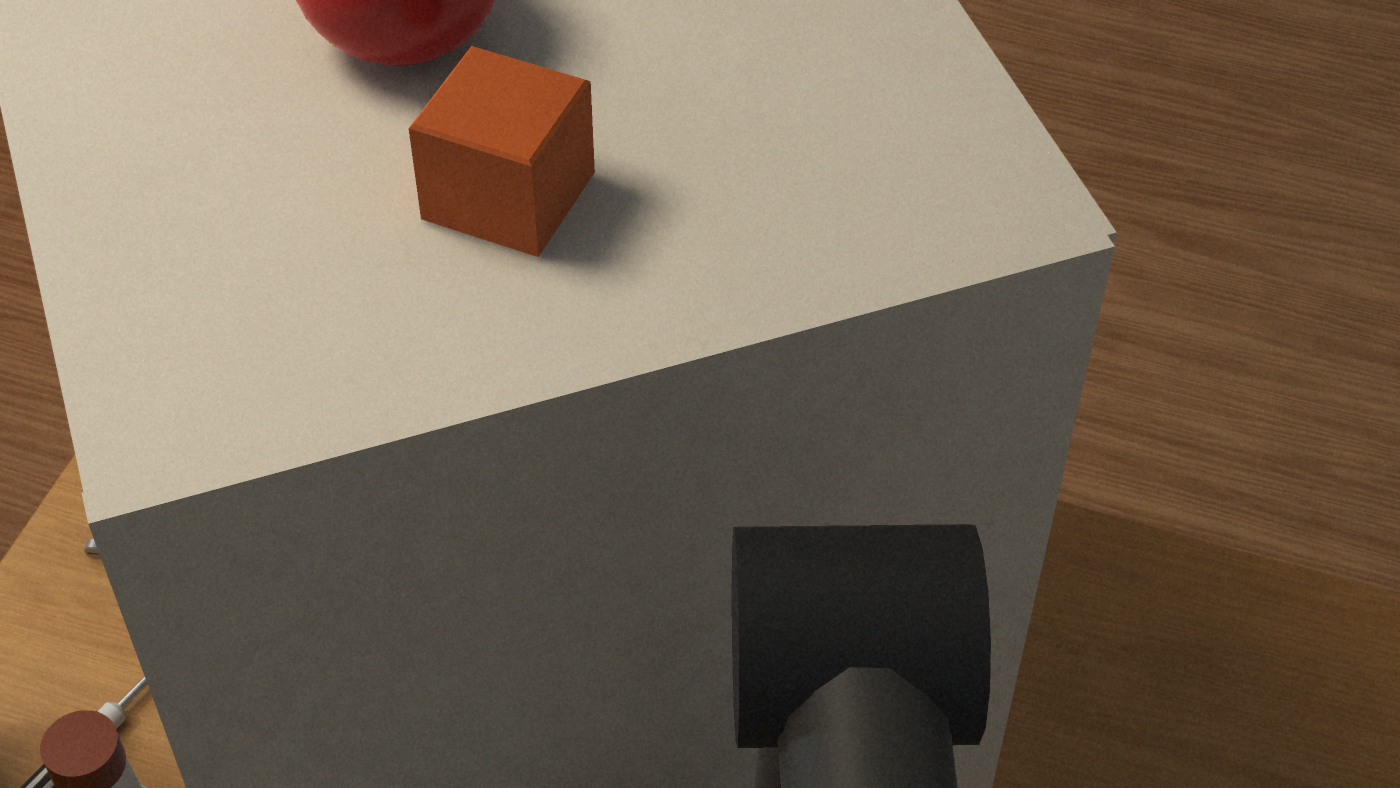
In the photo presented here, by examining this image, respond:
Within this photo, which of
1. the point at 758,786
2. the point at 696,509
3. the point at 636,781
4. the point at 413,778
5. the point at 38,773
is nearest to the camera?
the point at 758,786

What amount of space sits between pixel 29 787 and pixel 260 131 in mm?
525

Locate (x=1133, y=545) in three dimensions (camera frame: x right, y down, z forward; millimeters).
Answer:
(244, 85, 1168)

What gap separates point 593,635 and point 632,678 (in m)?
0.04

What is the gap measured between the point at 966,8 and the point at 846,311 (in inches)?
79.22

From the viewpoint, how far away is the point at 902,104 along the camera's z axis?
2.183 feet

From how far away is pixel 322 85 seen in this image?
67.0cm

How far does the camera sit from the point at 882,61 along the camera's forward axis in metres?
0.68

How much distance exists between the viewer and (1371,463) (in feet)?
6.87

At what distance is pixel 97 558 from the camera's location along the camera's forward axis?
115.7cm

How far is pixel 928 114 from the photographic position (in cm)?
66.2

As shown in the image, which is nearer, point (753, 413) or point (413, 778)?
point (753, 413)

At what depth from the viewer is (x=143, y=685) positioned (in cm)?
109.6

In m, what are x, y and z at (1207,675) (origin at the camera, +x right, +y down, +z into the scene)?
(0.272, 0.151, 1.113)

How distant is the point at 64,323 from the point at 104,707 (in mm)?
528

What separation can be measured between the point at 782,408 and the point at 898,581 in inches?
5.91

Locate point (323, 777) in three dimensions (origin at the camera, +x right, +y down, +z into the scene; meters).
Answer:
(-0.125, 0.127, 0.689)

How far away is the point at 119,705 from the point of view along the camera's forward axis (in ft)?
3.56

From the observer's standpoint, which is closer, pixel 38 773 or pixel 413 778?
pixel 413 778

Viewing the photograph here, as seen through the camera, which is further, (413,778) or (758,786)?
(413,778)

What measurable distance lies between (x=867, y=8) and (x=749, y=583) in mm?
278

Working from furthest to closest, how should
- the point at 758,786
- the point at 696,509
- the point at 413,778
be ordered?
the point at 413,778 → the point at 696,509 → the point at 758,786

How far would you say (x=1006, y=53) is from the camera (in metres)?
2.49
